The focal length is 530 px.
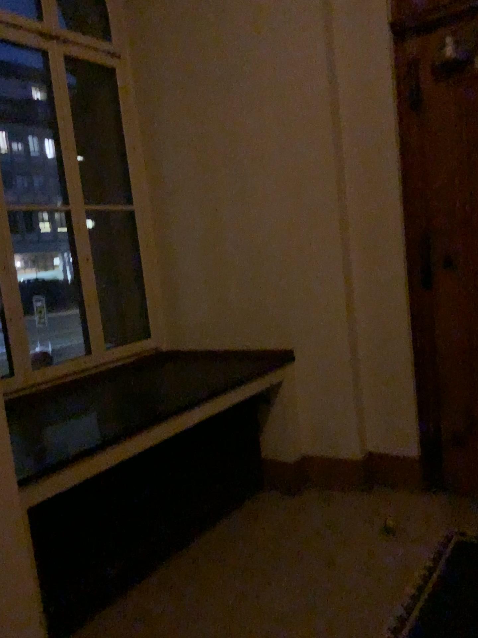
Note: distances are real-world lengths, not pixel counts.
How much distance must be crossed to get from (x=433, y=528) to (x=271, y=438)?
112 centimetres

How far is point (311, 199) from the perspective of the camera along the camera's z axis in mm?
3336

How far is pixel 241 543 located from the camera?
2.95 meters

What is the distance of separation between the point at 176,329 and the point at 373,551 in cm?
202

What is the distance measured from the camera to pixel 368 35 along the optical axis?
3148 mm

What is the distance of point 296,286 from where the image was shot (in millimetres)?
3480

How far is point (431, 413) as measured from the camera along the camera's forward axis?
11.2 ft

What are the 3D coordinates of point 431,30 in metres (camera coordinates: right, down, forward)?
(1.10, -1.60, 3.00)

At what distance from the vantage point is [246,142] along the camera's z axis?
348 centimetres

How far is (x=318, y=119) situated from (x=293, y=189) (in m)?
0.44

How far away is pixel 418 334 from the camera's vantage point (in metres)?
3.32

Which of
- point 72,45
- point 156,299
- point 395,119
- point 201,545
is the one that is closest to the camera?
point 201,545

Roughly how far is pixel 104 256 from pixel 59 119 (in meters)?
1.10

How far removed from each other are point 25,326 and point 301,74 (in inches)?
88.6

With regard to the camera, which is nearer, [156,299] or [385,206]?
[385,206]

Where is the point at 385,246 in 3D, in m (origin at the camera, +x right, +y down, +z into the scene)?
(0.92, -0.41, 3.30)

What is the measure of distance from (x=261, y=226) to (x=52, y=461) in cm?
205

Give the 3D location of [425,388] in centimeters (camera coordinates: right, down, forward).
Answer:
(120, 49, 338)

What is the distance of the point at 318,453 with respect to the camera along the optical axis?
3.57 meters

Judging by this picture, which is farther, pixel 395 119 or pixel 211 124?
pixel 211 124

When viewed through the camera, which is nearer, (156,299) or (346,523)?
(346,523)

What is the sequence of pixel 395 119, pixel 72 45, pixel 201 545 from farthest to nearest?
1. pixel 72 45
2. pixel 395 119
3. pixel 201 545

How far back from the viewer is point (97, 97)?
4.04 m
